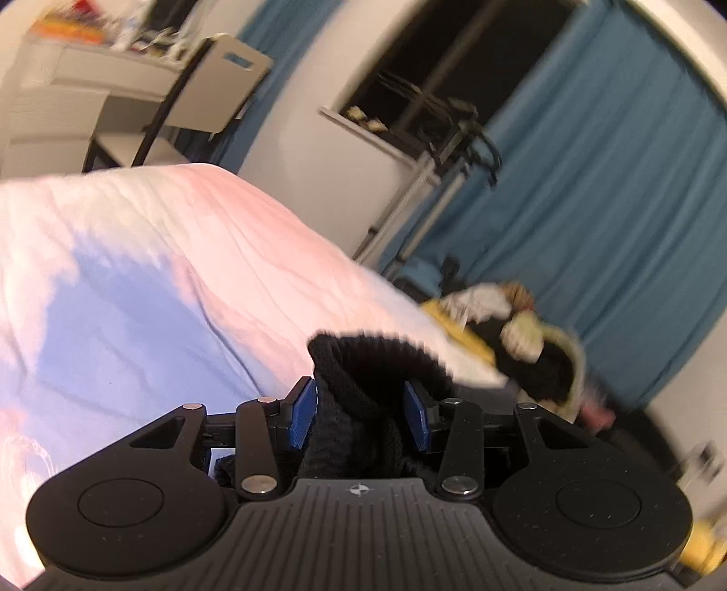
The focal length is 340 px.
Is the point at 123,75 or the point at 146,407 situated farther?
the point at 123,75

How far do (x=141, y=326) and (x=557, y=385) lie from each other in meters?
1.303

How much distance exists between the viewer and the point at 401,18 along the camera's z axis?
1268 mm

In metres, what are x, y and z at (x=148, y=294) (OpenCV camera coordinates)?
(-0.205, -0.012, 0.289)

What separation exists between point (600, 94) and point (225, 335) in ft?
5.788

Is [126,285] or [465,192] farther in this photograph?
[465,192]

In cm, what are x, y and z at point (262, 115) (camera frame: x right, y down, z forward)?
(-50.7, -100.4, 156.0)

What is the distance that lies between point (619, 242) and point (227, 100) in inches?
70.13

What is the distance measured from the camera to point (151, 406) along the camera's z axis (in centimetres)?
20.9

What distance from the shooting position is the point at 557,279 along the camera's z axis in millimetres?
1441

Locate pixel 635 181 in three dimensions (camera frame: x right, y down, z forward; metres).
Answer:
(1.313, -0.593, 1.147)

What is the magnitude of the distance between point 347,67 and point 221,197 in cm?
137.9

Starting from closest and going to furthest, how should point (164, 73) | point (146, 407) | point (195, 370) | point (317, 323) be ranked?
point (146, 407) → point (195, 370) → point (317, 323) → point (164, 73)

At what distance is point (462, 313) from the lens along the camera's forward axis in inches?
47.23

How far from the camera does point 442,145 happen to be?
3.697 feet

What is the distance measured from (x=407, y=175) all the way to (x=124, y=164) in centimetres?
121.8

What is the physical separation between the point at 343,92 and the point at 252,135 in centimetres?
53.8

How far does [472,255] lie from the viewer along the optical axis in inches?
59.95

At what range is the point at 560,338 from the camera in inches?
47.12

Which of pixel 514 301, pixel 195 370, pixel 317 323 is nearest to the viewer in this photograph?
pixel 195 370

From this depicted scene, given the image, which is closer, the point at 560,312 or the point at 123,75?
the point at 123,75

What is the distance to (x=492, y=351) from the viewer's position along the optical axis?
115.7 cm

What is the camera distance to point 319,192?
166.6cm
